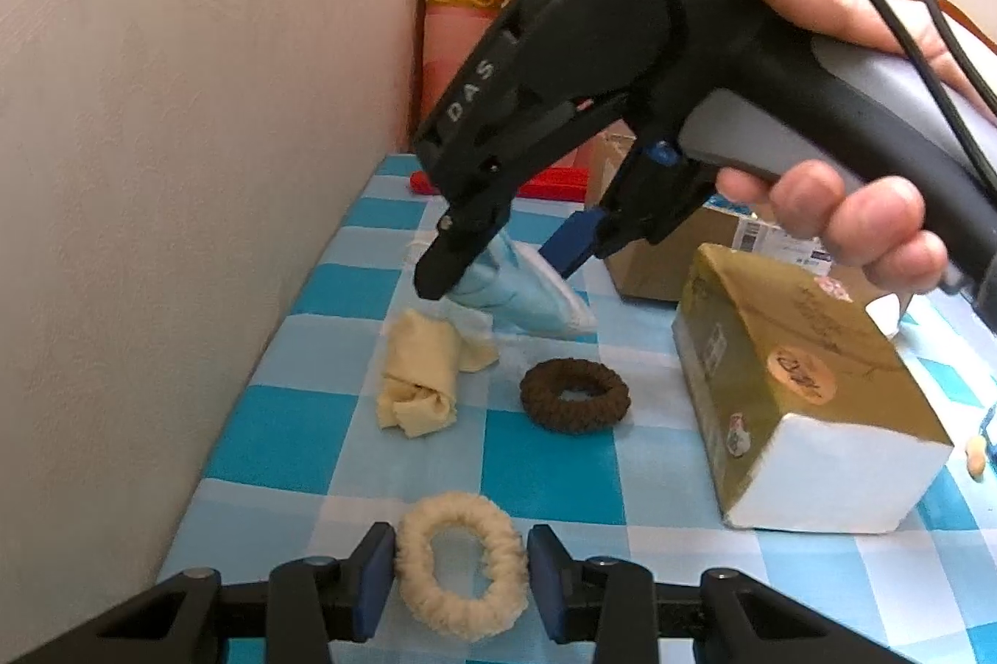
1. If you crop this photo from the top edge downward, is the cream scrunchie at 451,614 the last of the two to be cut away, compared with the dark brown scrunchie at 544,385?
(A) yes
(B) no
A
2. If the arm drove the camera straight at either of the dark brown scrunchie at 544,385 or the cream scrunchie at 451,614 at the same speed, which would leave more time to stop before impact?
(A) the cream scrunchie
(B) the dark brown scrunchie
B
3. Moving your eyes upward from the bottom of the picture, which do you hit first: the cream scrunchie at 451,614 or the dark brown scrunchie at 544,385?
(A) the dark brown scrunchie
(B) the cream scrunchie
B
